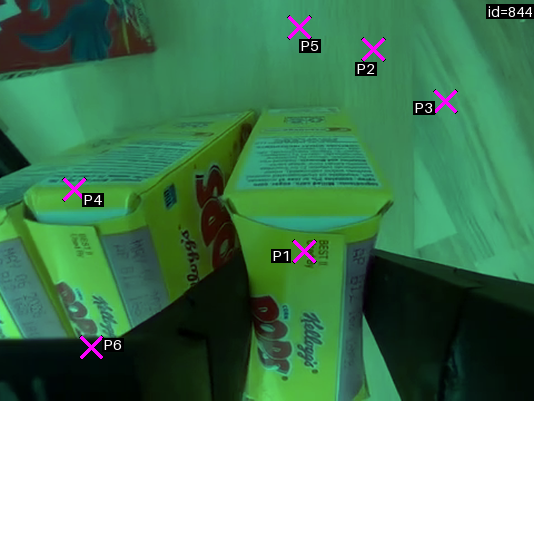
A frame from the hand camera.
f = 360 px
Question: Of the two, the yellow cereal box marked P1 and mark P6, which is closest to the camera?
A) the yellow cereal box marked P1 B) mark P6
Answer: B)

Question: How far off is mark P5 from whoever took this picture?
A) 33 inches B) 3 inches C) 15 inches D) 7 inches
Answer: D)

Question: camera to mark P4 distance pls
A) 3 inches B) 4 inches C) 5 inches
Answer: B)

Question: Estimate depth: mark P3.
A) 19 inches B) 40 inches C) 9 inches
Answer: C)

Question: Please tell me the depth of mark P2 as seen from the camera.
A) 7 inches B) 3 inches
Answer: A)

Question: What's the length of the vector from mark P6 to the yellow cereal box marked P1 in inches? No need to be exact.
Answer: 2 inches

